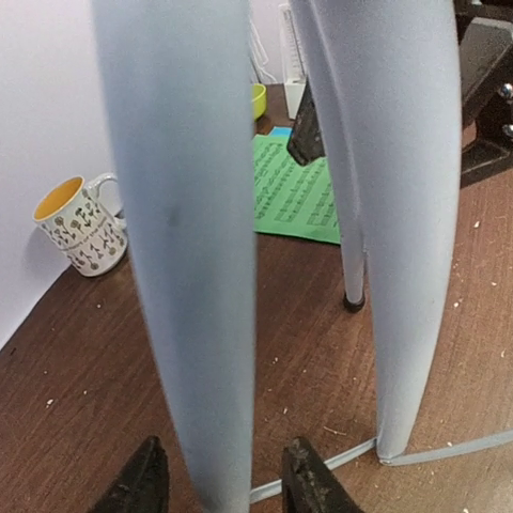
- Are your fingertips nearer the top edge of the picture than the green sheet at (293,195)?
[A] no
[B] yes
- A
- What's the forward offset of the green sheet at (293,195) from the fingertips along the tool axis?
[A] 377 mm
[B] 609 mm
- A
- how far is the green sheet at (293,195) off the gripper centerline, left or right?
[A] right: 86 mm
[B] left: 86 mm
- A
